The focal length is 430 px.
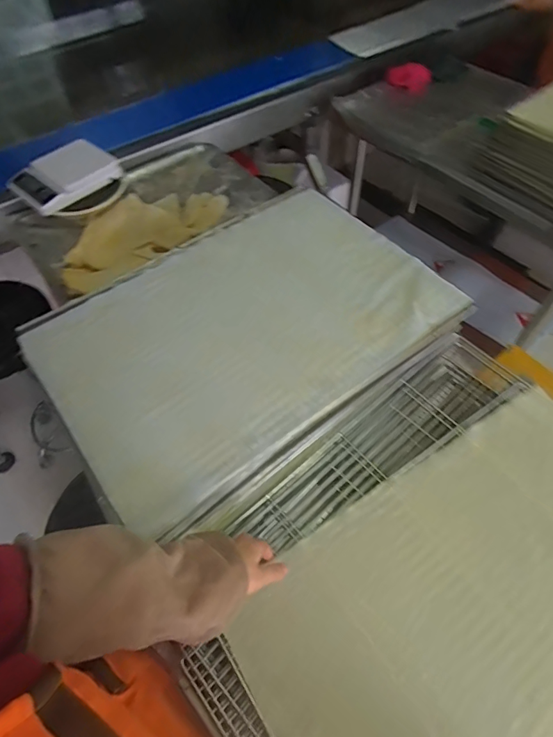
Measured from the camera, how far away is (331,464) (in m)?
0.65

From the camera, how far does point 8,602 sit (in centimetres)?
32.2

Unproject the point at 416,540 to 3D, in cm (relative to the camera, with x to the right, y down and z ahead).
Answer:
(18.5, 22.8, 56.7)

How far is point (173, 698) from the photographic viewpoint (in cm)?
51.1

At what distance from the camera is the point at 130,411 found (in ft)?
1.89

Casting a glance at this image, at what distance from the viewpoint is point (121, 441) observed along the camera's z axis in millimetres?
550

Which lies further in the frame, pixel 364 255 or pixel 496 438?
pixel 364 255

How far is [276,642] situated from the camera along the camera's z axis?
51.5 cm

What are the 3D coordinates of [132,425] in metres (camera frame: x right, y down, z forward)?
(-0.190, 0.075, 0.563)

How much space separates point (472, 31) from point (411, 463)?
5.183 feet

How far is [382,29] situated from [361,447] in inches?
66.42

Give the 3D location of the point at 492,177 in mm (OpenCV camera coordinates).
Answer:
(567, -501, 1123)

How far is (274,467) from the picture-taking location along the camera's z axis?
63.3cm

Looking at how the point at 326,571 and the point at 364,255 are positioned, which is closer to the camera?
the point at 326,571

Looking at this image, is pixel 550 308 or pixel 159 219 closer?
pixel 159 219

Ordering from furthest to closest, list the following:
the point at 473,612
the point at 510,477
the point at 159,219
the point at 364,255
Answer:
the point at 159,219, the point at 364,255, the point at 510,477, the point at 473,612

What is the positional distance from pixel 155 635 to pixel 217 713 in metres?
0.22

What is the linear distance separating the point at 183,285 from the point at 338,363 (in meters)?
0.29

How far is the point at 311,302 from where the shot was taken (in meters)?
0.68

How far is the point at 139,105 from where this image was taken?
4.443 ft

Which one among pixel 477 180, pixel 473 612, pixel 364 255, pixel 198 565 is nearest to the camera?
pixel 198 565

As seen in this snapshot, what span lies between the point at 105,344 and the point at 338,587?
1.518 feet

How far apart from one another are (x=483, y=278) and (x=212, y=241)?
1.30 metres
